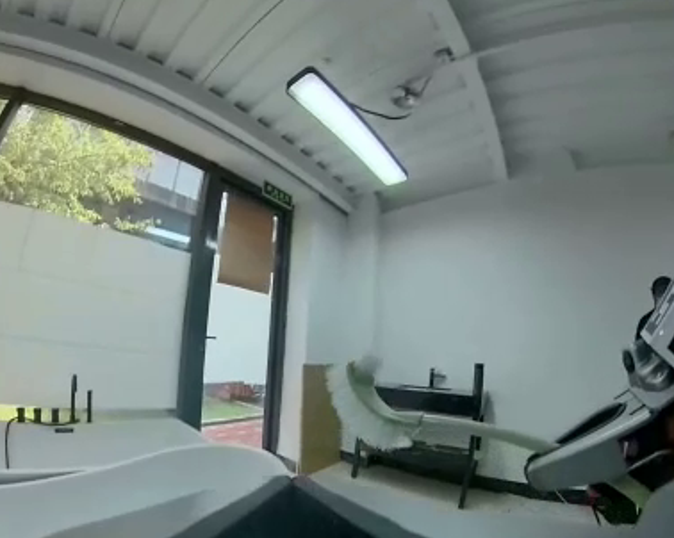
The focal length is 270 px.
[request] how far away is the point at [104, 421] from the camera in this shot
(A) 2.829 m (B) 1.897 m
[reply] B
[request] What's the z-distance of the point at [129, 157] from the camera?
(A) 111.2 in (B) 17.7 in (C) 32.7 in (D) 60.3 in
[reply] A
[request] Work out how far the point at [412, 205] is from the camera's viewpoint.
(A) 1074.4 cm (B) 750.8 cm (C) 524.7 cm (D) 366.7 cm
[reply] C
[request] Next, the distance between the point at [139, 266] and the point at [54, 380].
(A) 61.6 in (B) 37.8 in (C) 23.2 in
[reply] A
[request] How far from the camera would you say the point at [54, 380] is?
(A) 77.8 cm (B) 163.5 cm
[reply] B
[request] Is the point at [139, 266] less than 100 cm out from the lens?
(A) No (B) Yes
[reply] A
